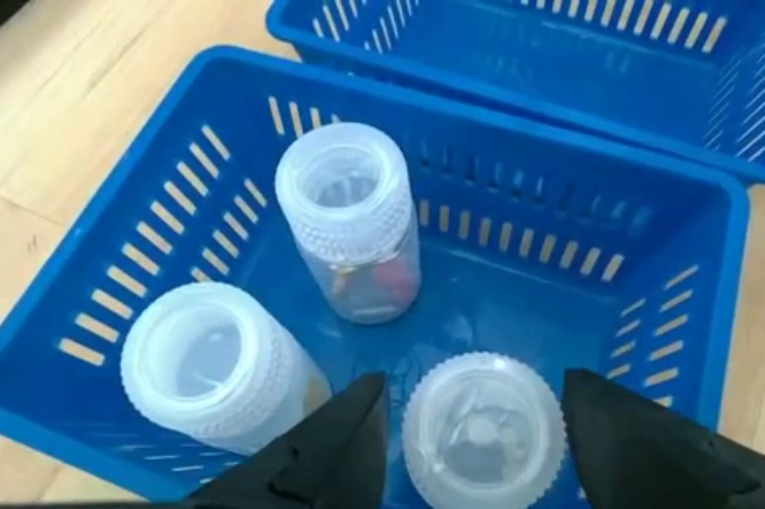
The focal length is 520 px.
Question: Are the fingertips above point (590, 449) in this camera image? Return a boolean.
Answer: True

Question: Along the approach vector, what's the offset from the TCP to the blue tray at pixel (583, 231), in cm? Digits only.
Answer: 5.7

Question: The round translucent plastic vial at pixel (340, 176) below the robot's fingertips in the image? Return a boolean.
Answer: False

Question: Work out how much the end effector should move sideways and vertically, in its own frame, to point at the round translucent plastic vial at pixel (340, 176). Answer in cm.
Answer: 3.2 to the left and 3.9 up

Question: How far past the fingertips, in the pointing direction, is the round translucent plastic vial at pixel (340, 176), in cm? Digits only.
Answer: 3.1

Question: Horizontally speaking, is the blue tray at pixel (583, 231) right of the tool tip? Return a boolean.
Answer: True

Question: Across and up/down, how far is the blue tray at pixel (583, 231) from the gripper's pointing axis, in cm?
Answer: 3.6 to the right and 2.0 up

